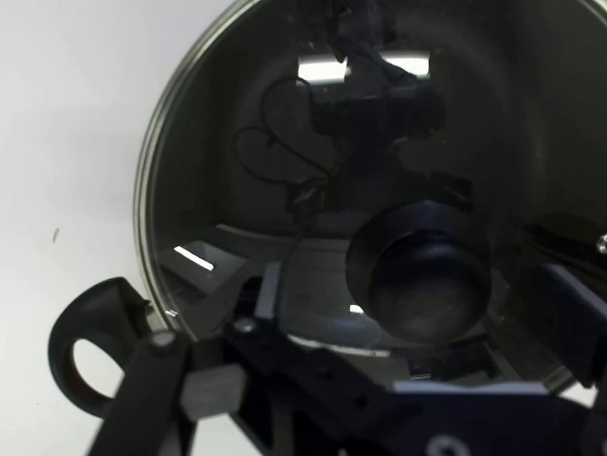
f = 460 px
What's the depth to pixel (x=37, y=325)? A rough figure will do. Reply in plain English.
Measured from the camera, pixel (x=37, y=325) is 37 cm away.

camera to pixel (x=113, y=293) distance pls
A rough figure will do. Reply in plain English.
From the lens, pixel (x=113, y=293) is about 25 cm away.

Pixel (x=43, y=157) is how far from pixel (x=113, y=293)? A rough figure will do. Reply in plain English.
The distance of pixel (x=113, y=293) from pixel (x=43, y=157) is about 13 cm.

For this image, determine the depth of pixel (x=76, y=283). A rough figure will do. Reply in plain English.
From where the picture was taken, pixel (x=76, y=283) is about 36 cm away.

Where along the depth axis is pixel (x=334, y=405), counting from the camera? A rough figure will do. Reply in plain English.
Pixel (x=334, y=405) is at a depth of 8 cm.

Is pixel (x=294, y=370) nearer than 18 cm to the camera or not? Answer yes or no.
Yes

